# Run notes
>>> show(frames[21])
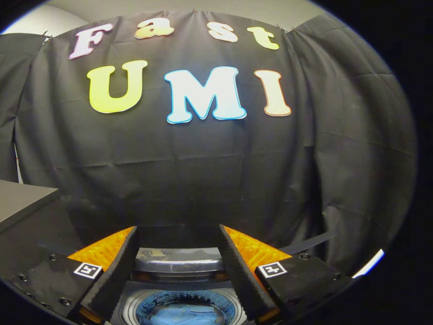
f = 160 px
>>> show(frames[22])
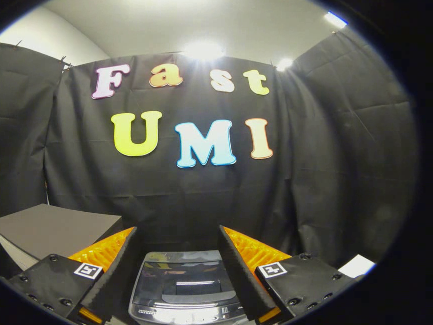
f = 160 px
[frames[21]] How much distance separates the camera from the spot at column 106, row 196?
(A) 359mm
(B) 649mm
(B) 649mm
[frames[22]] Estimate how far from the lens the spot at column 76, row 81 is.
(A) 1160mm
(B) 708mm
(B) 708mm
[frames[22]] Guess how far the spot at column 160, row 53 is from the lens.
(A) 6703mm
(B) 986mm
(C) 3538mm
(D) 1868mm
(B) 986mm
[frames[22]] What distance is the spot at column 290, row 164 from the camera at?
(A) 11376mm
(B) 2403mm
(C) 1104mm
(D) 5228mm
(C) 1104mm
